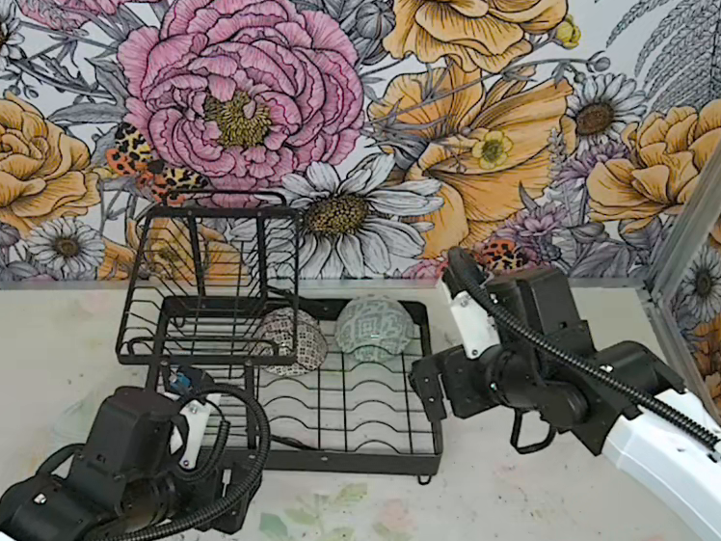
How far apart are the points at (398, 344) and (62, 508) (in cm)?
68.3
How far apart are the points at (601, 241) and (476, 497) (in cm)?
52.2
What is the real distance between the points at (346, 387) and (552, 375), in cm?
50.9
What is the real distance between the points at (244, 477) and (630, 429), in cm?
33.9
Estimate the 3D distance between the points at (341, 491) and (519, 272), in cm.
46.0
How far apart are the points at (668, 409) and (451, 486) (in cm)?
51.3
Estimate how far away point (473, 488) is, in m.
1.00
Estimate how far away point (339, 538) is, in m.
0.94
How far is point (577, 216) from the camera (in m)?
1.18
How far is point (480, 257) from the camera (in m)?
1.25
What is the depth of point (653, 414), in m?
0.52
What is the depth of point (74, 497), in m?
0.55
